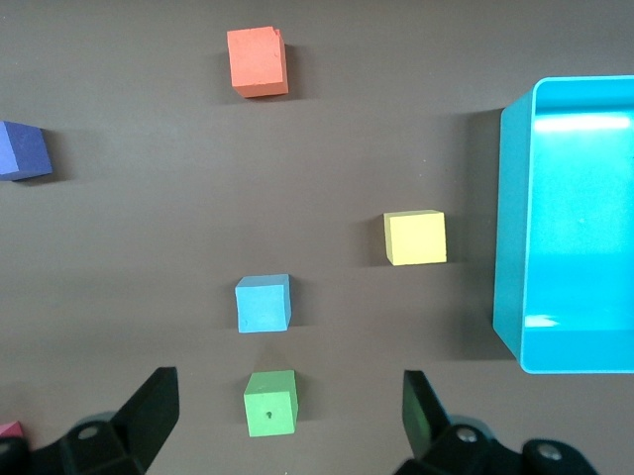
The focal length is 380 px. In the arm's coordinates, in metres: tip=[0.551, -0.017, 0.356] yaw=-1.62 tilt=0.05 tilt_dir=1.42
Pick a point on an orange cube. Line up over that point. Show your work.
Orange cube: pixel (256, 48)
Going straight down, the gripper lands at: (321, 252)
Error right in the picture ≈ -0.069 m
Error up in the picture ≈ 0.245 m
Picture right, in the arm's axes = (cos(yaw), sin(yaw)) = (cos(-1.62), sin(-1.62)) = (-0.049, -0.999)
Picture up, in the arm's axes = (-sin(yaw), cos(yaw)) = (0.999, -0.049)
Move = error right · picture right + error up · picture up = -0.069 · (-0.049, -0.999) + 0.245 · (0.999, -0.049) = (0.248, 0.057) m
Goal = tip + move = (0.551, -0.017) + (0.248, 0.057) = (0.799, 0.040) m
Length of the move = √(0.248² + 0.057²) = 0.254 m
Lined up already (within 0.02 m)? 0.254 ≥ 0.02, so no
